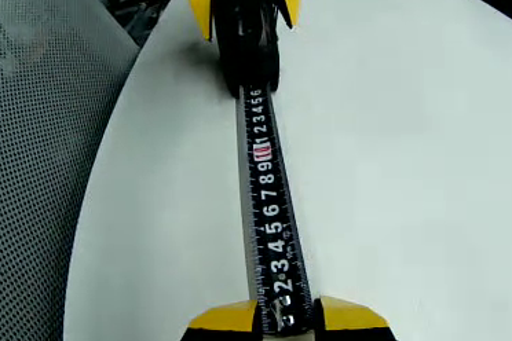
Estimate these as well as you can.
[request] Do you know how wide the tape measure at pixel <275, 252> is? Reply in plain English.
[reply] The tape measure at pixel <275, 252> is roughly 2.4 centimeters across.
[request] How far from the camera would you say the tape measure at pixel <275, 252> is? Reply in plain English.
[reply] Judging by eye, the tape measure at pixel <275, 252> is 13.4 centimeters from the camera.
